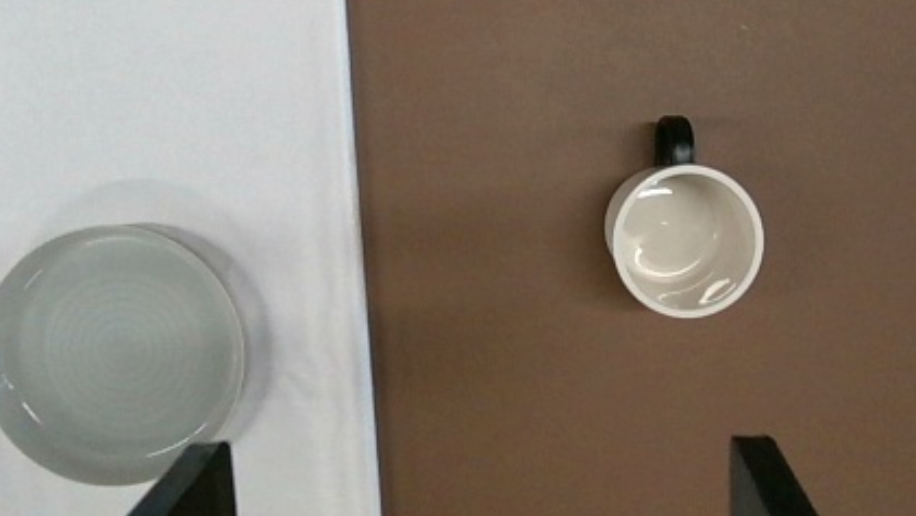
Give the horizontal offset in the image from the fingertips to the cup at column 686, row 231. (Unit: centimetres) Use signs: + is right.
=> 12.0
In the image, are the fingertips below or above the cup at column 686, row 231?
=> below
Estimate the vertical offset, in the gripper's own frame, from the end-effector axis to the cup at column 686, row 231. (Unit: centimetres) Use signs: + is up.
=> -5.0
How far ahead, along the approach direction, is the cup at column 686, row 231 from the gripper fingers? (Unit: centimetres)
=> 42.9
